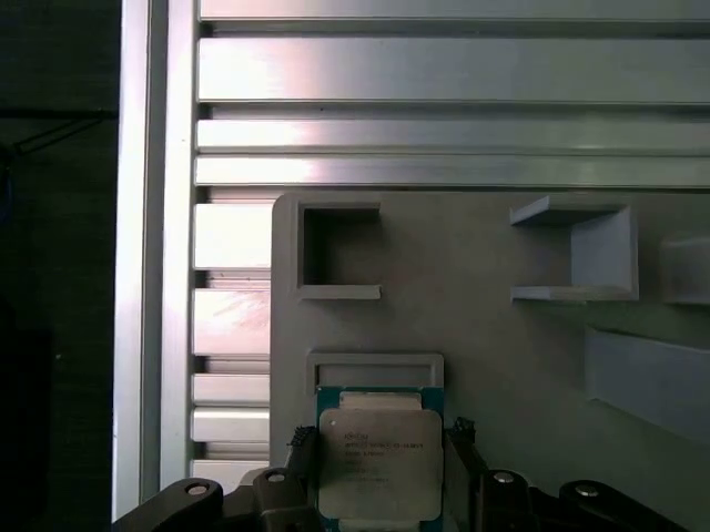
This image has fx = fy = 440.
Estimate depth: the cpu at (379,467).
15.1cm or so.
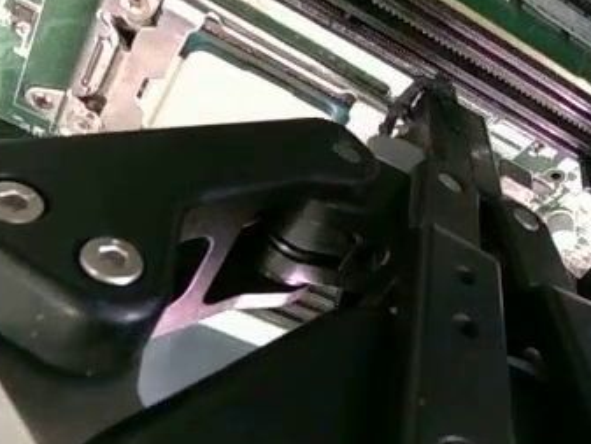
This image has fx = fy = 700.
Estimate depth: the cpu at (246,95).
17.2cm or so.
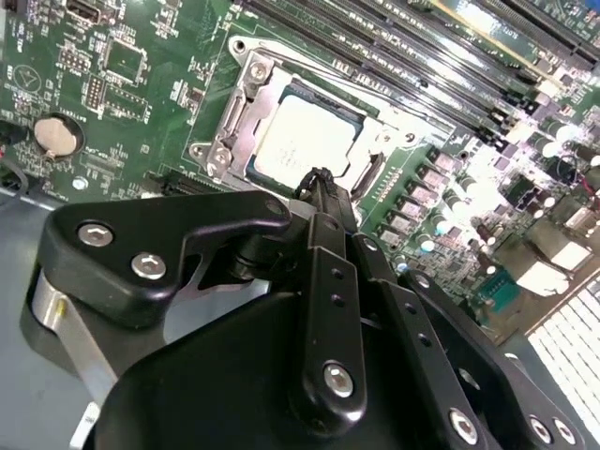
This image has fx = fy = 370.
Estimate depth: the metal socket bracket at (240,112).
18.0cm or so.
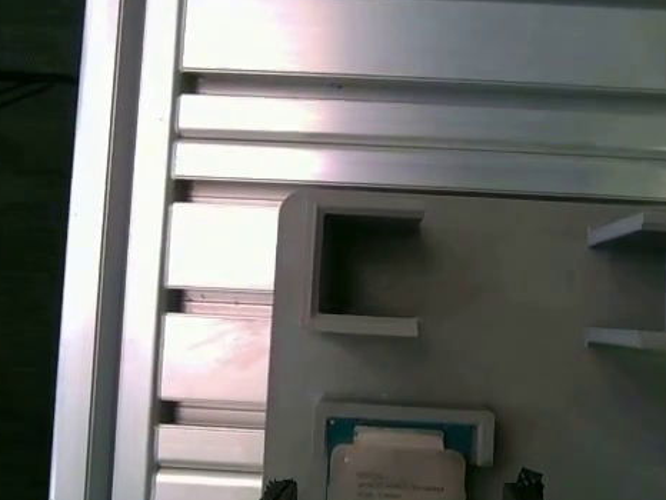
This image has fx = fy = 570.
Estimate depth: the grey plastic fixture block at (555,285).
19.0cm or so.
